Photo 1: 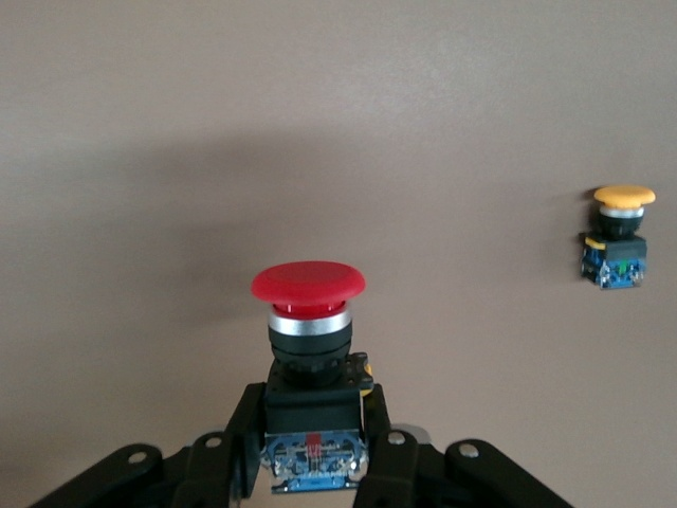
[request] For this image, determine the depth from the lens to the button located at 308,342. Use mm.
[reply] approximately 131 millimetres
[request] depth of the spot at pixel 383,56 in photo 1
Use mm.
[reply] approximately 285 millimetres
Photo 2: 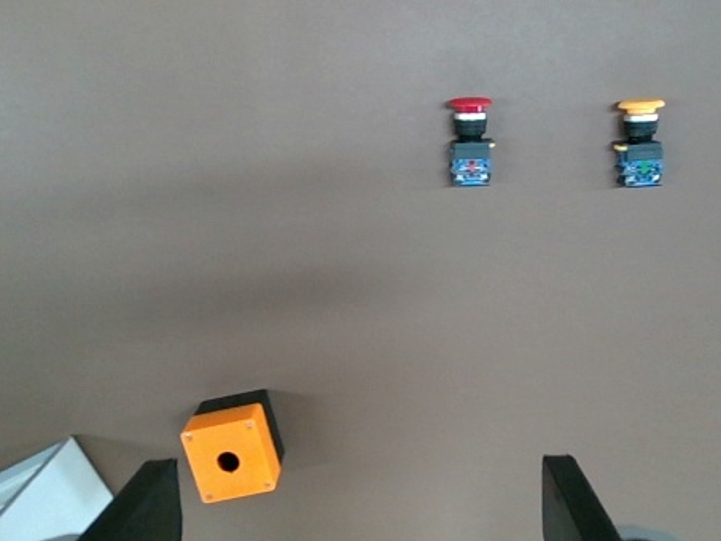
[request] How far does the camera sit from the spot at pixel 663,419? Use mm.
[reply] approximately 626 millimetres
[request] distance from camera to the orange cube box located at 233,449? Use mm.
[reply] approximately 591 millimetres
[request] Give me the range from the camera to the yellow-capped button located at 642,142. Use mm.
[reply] approximately 528 millimetres
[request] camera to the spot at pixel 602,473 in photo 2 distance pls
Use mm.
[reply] approximately 646 millimetres
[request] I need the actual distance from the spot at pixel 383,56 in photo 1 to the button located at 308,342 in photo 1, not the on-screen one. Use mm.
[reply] approximately 231 millimetres
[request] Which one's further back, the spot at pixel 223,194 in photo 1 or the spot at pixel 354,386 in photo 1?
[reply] the spot at pixel 223,194 in photo 1
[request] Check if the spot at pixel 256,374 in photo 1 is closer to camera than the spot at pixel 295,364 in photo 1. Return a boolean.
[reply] false
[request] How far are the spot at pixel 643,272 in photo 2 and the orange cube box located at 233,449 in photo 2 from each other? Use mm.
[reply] approximately 428 millimetres
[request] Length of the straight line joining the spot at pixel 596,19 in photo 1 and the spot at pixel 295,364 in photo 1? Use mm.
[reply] approximately 315 millimetres
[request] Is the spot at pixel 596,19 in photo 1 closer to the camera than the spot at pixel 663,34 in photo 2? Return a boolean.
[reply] true
